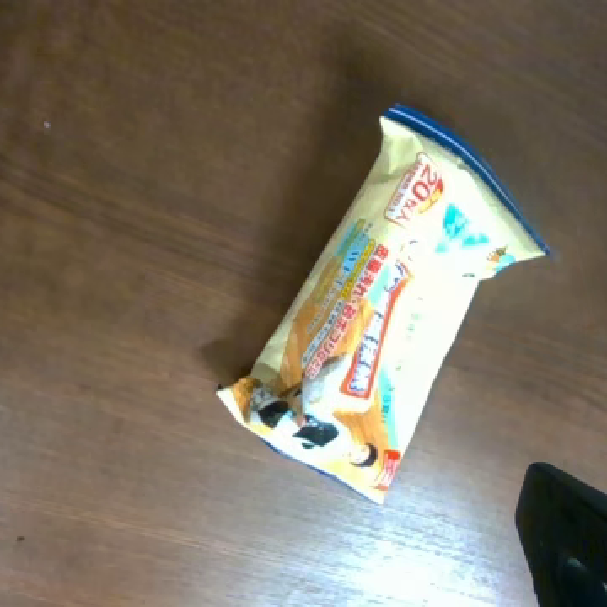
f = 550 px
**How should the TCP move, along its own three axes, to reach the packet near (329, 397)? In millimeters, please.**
right 41 millimeters / down 103 millimeters / forward 173 millimeters

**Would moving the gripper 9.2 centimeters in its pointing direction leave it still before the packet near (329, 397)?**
yes

